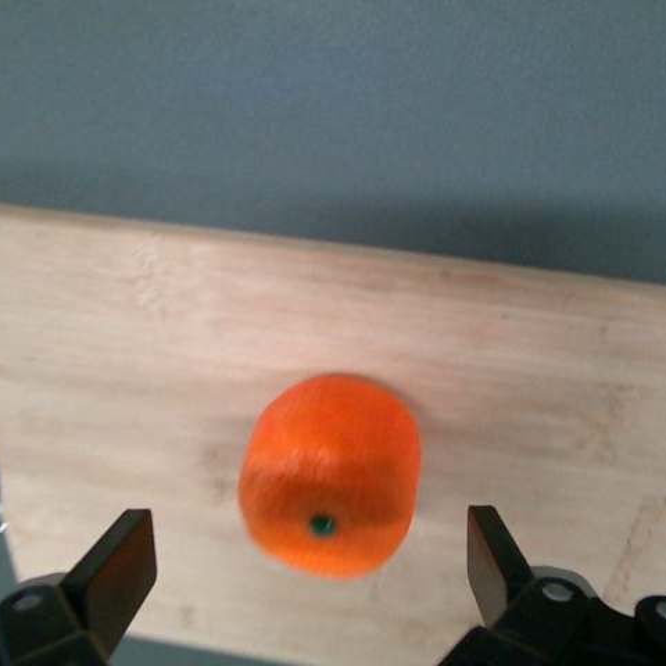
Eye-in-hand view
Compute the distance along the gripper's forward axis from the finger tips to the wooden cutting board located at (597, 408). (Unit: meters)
0.046 meters forward.

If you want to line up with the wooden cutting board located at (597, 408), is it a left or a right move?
Right, as far as I can tell.

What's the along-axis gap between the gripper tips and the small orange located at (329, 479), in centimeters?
Still 1.1 centimeters.

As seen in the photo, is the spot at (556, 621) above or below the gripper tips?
The spot at (556, 621) appears below the gripper tips in the photo.

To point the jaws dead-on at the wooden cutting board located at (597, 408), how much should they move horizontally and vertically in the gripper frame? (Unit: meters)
It's 0.107 meters right and 0.031 meters up in the gripper's frame.

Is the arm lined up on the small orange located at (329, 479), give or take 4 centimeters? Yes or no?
yes

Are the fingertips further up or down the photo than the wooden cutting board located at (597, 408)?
In the photo, the fingertips appear further down.

